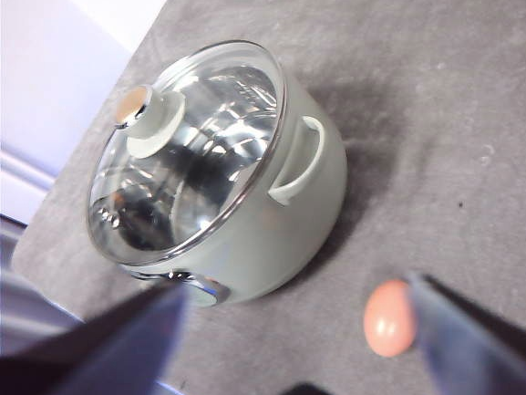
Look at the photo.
Please report the distance between the fingertips and the egg. (Unit: mm) No need to be exact. -> 203
gap between jaw tips and the pot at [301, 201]? (Unit: mm) No need to be exact. -> 211
